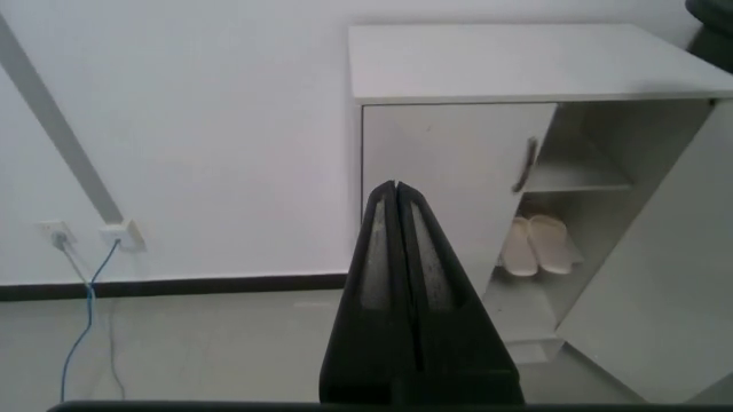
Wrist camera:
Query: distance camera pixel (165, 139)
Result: It's roughly 82.7 centimetres from the lens.
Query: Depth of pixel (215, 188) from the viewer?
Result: Close to 92.7 centimetres.
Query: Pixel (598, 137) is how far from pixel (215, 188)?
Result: Roughly 88.5 centimetres in a straight line.
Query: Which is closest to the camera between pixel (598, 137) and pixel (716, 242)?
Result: The nearer one is pixel (716, 242).
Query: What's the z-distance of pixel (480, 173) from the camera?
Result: It's 56.0 centimetres away.
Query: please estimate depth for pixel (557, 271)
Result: 82.5 centimetres or so.
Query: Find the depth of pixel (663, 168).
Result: Estimated at 63.4 centimetres.
